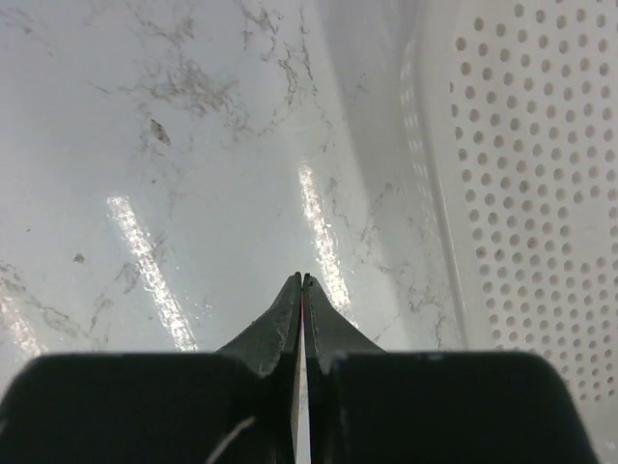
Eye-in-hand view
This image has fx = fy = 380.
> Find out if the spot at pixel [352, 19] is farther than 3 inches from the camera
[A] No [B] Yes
B
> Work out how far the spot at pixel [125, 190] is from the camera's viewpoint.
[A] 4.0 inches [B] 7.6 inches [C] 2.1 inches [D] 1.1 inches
B
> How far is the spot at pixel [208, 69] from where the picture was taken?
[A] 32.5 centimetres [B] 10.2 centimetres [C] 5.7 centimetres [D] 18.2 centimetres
D
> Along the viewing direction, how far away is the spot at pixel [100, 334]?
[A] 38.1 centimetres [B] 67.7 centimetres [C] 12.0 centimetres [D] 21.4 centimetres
D
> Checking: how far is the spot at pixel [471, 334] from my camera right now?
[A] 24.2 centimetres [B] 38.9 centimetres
A
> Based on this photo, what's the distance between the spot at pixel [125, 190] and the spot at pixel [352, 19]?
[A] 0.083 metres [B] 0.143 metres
B
